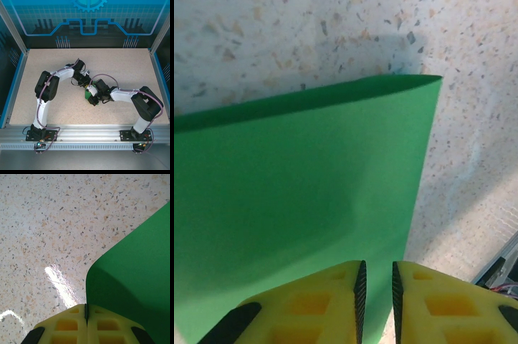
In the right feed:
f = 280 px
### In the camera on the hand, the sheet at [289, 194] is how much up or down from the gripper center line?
2.9 centimeters up.

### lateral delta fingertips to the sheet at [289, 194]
2.7 centimeters to the left.

